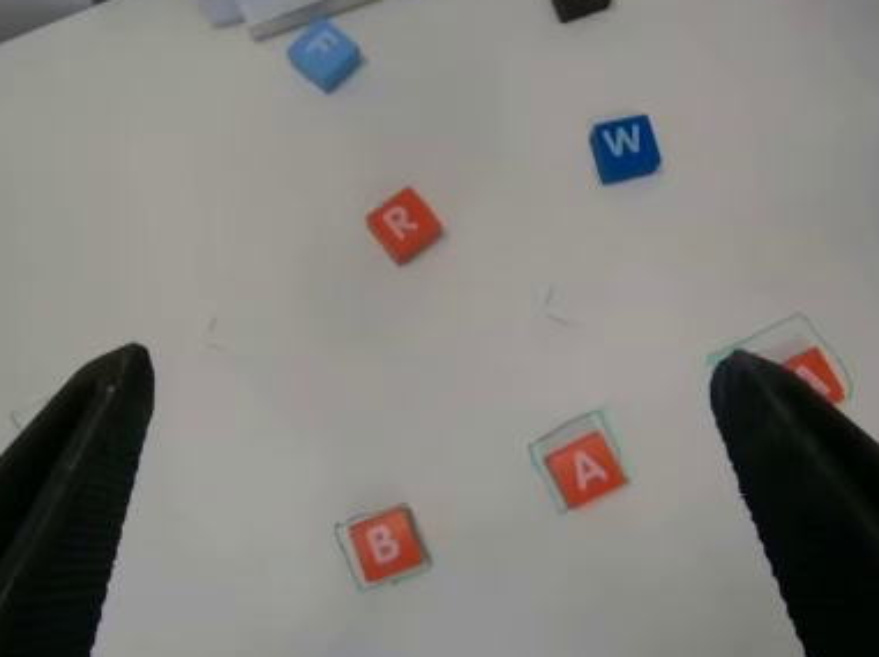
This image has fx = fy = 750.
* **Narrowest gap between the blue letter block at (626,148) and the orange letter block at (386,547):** 20.7 cm
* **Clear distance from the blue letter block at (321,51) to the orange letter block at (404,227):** 8.0 cm
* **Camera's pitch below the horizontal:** 74°
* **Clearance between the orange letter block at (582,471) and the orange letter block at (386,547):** 7.3 cm
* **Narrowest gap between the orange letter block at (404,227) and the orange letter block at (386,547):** 12.8 cm
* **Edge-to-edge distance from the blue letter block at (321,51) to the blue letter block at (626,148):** 13.6 cm
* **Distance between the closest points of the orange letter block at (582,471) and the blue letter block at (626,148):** 13.9 cm
